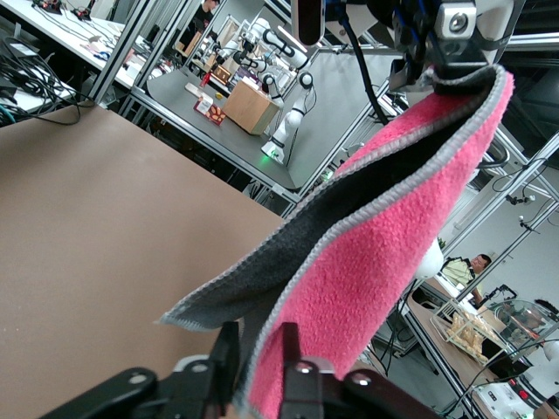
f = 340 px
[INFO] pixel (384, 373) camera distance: 106.5 cm.
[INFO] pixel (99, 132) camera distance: 114.8 cm.
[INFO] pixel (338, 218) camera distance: 18.6 cm.
